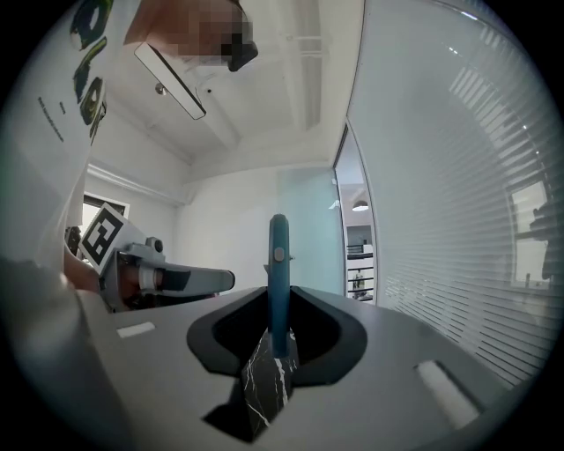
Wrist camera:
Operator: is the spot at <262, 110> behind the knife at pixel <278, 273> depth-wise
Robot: yes
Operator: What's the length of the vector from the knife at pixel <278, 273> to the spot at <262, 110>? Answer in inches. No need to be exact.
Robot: ~113 in
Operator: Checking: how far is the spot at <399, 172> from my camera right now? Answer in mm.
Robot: ~542 mm
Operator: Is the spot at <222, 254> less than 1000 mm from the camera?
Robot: no
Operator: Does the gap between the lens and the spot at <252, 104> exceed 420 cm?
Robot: no
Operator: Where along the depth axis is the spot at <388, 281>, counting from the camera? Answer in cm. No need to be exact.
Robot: ~67 cm
